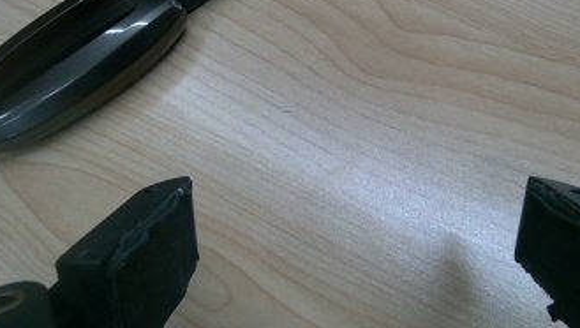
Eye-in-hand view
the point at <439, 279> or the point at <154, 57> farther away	the point at <154, 57>
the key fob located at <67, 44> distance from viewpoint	14.6 cm
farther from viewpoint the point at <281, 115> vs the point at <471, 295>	the point at <281, 115>
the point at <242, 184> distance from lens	13.7 cm
